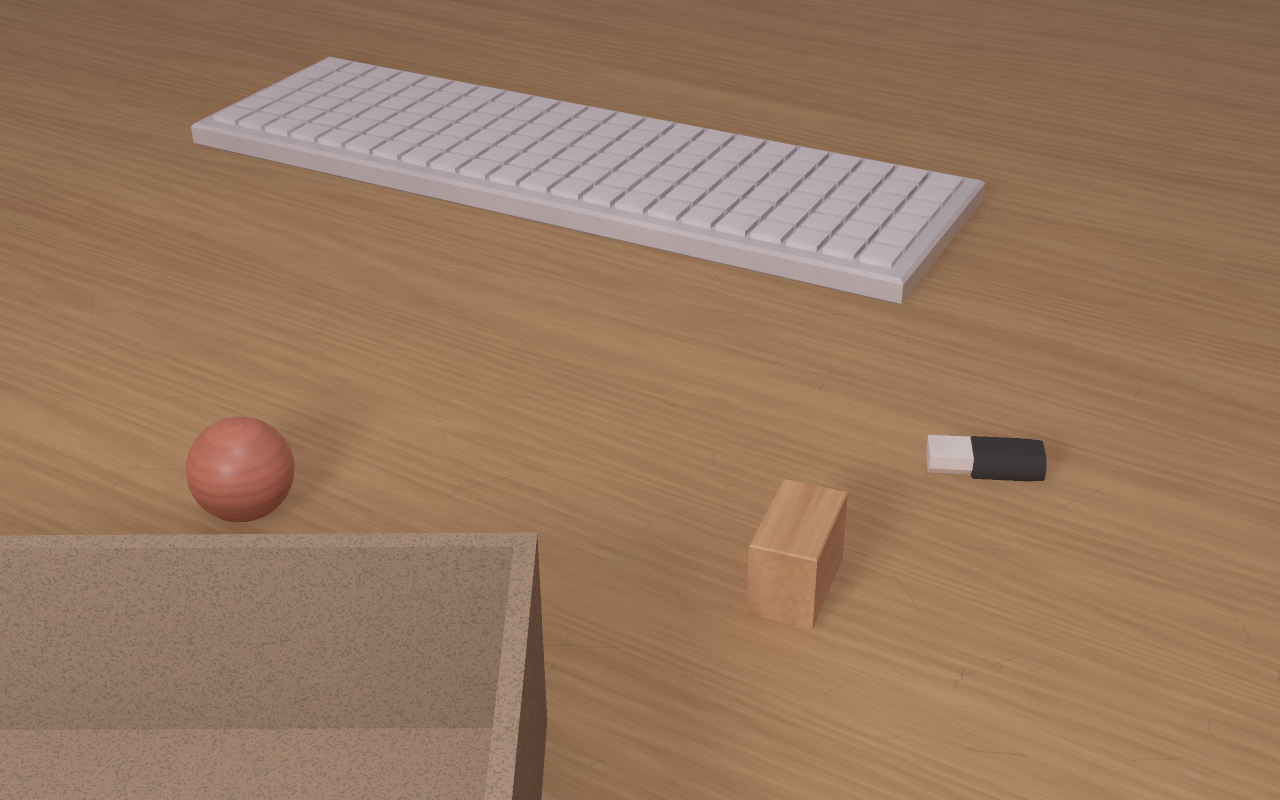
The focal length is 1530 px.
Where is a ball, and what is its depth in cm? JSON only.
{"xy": [240, 469], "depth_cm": 55.7}
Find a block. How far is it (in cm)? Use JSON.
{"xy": [796, 553], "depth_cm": 51.2}
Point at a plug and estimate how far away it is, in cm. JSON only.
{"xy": [987, 457], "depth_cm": 59.4}
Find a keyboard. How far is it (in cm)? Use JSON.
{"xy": [609, 174], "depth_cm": 81.7}
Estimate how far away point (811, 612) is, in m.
0.522
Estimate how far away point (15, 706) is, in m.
0.478
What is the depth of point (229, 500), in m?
0.559
